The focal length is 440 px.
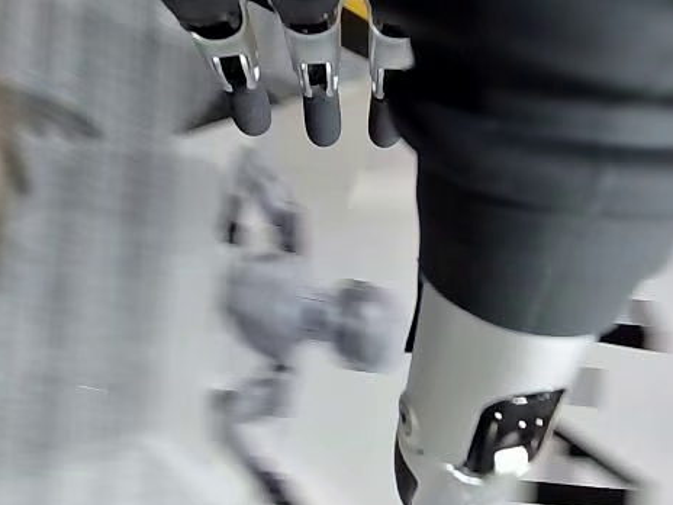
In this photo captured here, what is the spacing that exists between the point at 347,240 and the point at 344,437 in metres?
0.154

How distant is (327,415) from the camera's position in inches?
14.10

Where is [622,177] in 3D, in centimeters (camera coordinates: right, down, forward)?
(3.4, -0.9, 4.8)

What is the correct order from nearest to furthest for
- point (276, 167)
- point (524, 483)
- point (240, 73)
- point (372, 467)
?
point (240, 73) < point (524, 483) < point (372, 467) < point (276, 167)

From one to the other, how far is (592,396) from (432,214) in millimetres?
200

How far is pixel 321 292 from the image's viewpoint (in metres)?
0.372

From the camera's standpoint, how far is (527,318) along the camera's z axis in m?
0.067

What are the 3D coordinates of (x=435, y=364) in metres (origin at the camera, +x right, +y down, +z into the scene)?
(0.020, 0.022, 0.085)

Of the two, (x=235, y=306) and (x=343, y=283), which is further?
(x=235, y=306)

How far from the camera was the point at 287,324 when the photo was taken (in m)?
0.404

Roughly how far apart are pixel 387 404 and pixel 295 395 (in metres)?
0.108

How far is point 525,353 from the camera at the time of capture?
73mm

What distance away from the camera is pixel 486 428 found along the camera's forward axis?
0.087 metres

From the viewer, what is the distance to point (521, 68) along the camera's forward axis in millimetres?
48

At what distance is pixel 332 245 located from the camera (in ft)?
1.196

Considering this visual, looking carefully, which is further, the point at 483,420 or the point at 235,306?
the point at 235,306

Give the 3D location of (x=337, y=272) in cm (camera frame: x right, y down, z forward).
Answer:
(0.2, 1.5, 35.9)

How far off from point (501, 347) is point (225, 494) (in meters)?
0.473

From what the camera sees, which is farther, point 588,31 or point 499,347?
point 499,347

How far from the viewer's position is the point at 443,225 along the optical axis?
6.6cm

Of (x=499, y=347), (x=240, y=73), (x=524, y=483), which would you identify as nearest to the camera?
(x=499, y=347)

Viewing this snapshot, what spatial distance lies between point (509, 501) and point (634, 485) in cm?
6.8

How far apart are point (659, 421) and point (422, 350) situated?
0.579 feet
